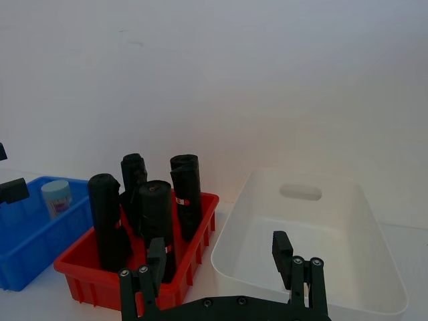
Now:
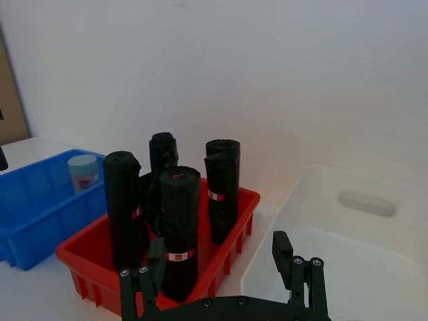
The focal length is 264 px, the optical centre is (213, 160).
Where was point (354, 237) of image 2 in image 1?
[295, 219]
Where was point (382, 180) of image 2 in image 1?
[308, 173]
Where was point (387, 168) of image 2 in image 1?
[312, 163]
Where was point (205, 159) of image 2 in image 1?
[171, 172]
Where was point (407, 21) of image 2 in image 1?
[309, 56]
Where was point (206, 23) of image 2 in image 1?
[158, 57]
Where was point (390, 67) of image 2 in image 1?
[303, 88]
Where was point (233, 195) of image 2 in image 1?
[197, 199]
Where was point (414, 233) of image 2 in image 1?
[334, 209]
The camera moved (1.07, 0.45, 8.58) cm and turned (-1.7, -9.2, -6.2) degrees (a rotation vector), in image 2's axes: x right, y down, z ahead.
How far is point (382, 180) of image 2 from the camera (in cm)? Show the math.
Match in image 1: (308, 173)
Lens distortion: small
Without the rotation = (308, 173) rotated by (1.7, 9.2, 6.2) degrees = (357, 179)
Parallax in x = 357 - 382 = -25 px
Pixels from centre = 357 - 213 = 144 px
Depth = (focal length × move right - pixels from centre × move ahead) / parallax = (264 × 1.07 - 144 × 8.58) / (-25) = (282.48 - 1235.52) / (-25) = -953.04 / (-25) = 38.1 cm
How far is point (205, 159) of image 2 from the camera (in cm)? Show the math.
Match in image 1: (171, 172)
Lens distortion: small
Without the rotation = (171, 172) rotated by (1.7, 9.2, 6.2) degrees = (213, 162)
Parallax in x = 213 - 205 = 8 px, too small to triangulate
Depth ≈ 34.9 cm
